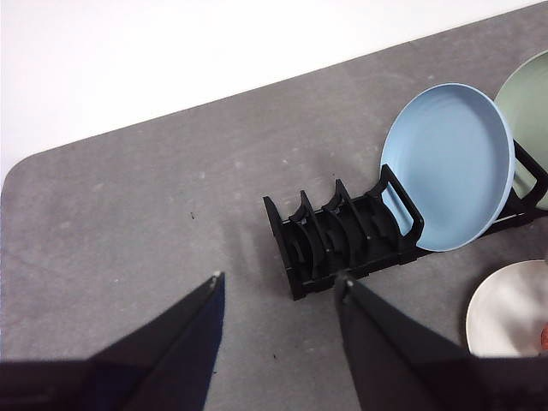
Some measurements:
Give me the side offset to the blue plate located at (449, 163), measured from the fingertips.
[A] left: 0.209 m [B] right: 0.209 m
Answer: B
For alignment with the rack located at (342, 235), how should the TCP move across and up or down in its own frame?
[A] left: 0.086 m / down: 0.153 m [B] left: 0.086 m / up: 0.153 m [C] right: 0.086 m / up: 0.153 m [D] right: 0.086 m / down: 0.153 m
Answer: D
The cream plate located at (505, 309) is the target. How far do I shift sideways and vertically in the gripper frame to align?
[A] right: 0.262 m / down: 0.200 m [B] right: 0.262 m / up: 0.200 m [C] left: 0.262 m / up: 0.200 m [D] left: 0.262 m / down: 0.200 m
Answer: A
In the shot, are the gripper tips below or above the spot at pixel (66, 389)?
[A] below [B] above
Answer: B
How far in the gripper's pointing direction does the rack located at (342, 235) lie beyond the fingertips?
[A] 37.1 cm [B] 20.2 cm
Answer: A
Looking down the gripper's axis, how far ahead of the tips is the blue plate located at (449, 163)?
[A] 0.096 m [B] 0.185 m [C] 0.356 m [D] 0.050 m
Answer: C
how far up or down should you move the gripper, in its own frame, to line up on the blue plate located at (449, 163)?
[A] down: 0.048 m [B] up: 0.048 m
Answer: A
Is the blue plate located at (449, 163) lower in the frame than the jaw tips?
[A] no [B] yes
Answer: A
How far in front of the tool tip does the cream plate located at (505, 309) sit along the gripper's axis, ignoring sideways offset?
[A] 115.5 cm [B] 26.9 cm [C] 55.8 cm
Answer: B
